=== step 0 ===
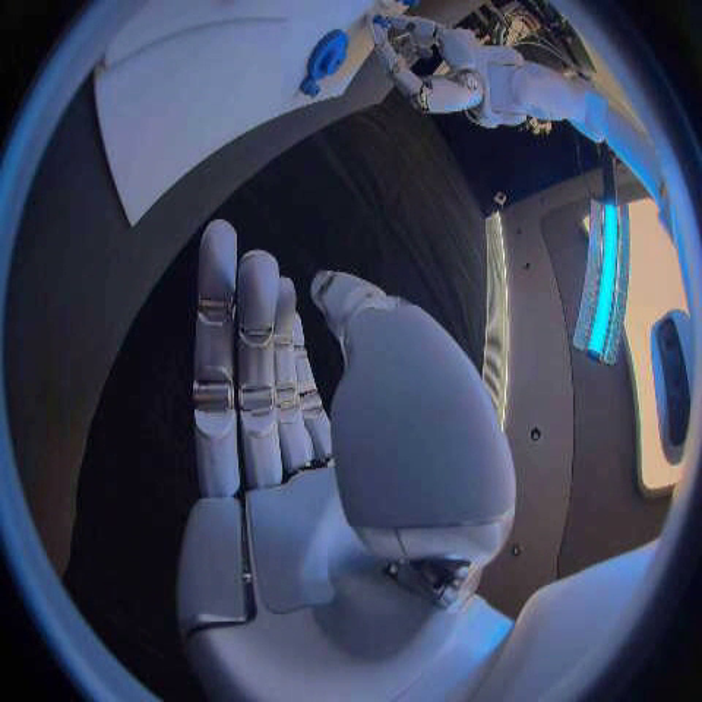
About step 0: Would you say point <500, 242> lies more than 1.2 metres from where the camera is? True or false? true
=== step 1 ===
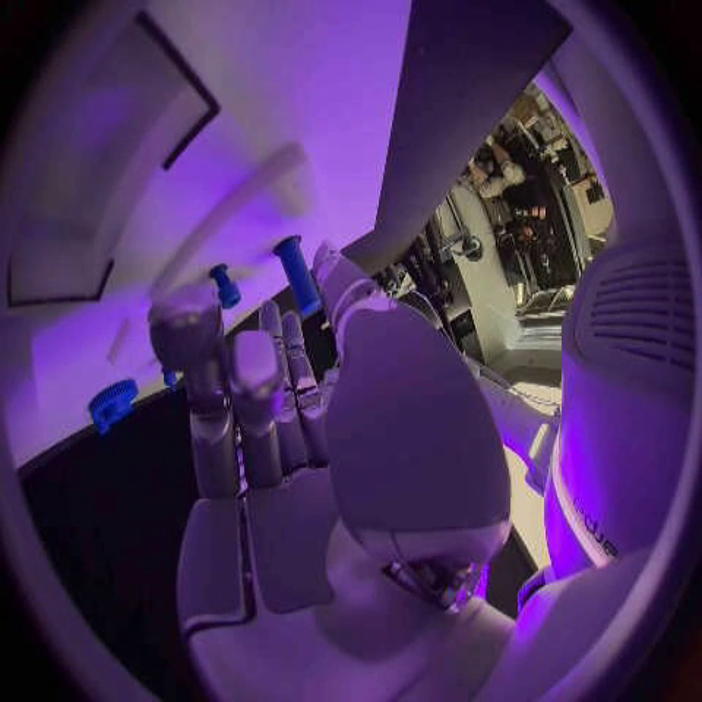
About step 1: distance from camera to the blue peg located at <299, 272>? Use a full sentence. The camera is separated from the blue peg located at <299, 272> by 0.13 metres.
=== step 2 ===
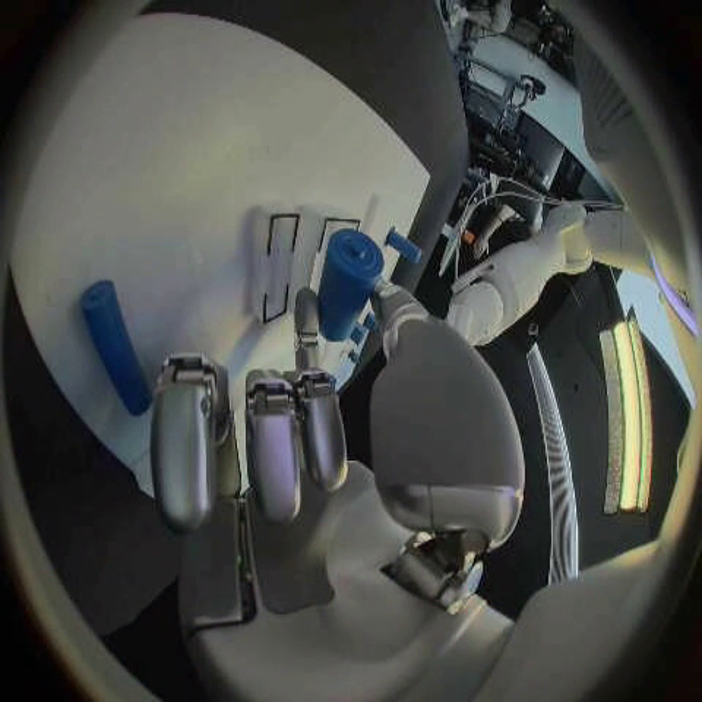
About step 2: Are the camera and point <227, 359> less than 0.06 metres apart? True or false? false
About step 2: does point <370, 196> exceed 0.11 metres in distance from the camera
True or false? true
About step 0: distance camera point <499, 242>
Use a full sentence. The estimated depth of point <499, 242> from the camera is 2.02 metres.
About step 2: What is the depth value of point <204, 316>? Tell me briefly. From the lens, point <204, 316> is about 0.09 metres away.
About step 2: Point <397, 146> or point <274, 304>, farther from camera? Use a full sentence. Between point <397, 146> and point <274, 304>, the object deeper in the scene is point <397, 146>.
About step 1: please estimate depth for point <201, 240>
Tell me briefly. The scene depth at point <201, 240> is 0.07 metres.
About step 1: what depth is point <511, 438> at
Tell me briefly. The distance between the lens and point <511, 438> is 0.32 metres.
